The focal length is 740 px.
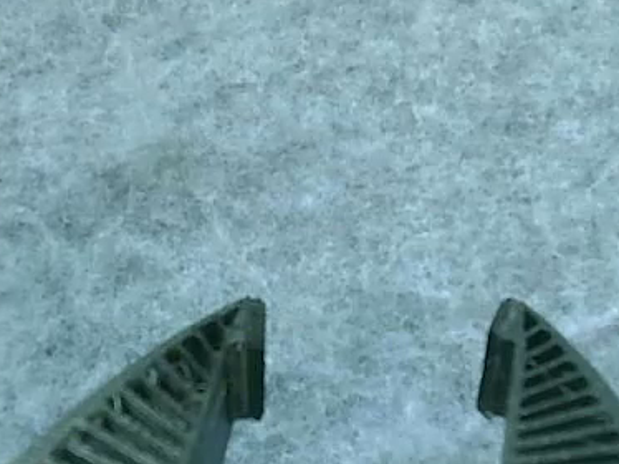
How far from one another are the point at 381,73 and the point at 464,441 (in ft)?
0.263

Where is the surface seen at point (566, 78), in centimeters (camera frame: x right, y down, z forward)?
(5.6, -3.3, 16.0)

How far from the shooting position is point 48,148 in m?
0.178

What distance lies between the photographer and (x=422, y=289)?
0.504ft

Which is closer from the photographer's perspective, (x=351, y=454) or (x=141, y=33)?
(x=351, y=454)

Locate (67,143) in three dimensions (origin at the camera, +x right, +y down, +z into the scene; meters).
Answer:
(-0.058, -0.021, 0.178)

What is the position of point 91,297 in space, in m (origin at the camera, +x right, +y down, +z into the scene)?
(-0.048, 0.014, 0.166)

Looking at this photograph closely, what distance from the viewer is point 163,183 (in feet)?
0.558

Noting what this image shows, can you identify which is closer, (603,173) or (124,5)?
(603,173)

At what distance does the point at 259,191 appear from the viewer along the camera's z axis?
0.543ft

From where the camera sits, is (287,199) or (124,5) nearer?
(287,199)

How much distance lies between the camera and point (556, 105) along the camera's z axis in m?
0.159

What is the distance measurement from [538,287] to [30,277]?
0.362 feet

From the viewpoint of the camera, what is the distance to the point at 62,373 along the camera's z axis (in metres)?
0.163

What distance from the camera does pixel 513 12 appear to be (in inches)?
6.55

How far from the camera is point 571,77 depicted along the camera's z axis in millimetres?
160

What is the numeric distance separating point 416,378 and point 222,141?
6.8cm

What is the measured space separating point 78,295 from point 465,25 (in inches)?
4.18

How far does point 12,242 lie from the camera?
17.3 centimetres

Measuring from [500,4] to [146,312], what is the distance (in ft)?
0.345

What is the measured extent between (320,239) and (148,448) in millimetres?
74
